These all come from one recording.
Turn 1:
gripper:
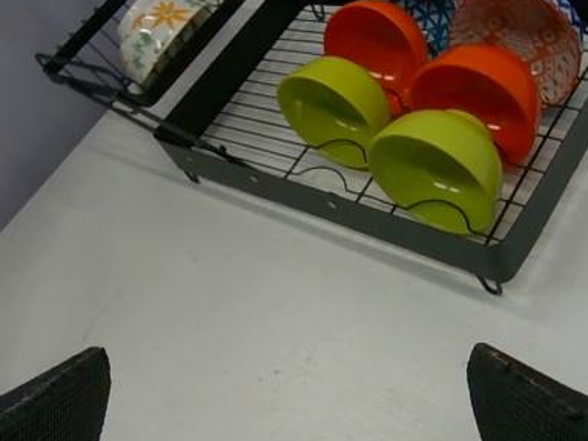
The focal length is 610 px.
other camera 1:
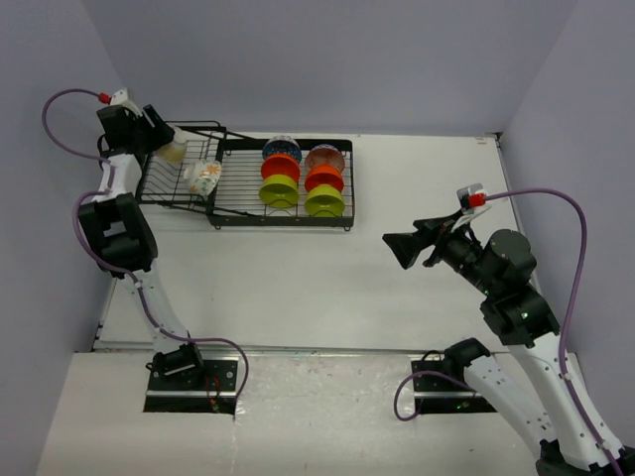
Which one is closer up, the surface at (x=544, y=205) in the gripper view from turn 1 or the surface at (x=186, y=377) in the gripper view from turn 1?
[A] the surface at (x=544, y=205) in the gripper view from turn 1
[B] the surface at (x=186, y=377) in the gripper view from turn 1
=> [A]
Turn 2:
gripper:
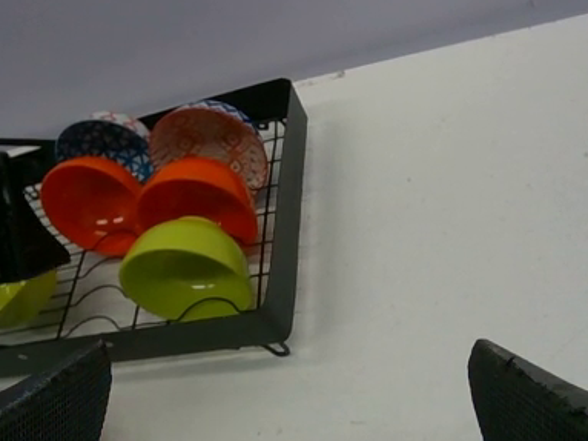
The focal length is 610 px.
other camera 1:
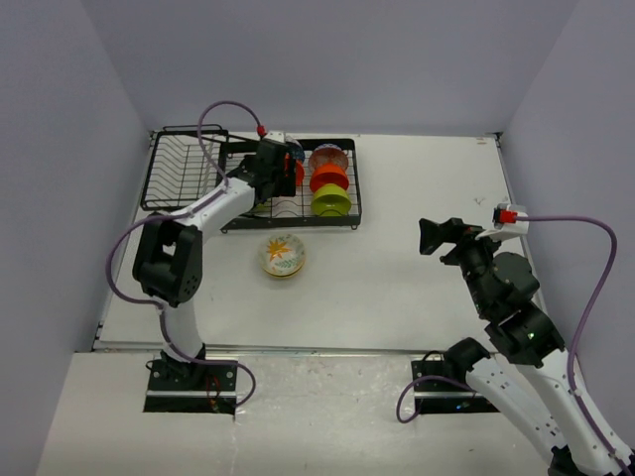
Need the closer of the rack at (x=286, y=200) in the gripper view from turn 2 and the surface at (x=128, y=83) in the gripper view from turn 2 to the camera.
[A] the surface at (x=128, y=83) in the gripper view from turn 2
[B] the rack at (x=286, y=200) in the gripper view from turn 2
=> [B]
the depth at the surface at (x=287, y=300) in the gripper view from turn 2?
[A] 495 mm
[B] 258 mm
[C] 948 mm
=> [A]
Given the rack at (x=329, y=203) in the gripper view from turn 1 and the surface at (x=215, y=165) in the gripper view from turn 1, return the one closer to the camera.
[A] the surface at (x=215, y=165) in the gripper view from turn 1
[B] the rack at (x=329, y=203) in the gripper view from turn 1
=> [B]
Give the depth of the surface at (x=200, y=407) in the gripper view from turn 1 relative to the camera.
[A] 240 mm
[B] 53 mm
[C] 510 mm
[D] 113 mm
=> [C]
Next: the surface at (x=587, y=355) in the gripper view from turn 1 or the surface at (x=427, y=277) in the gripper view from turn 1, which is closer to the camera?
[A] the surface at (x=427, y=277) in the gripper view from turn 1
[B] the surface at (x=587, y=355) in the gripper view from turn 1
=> [B]
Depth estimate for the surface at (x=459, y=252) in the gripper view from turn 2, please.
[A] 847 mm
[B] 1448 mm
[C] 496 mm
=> [C]
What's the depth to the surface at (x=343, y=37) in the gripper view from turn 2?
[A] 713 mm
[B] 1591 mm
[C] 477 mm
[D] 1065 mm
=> [A]
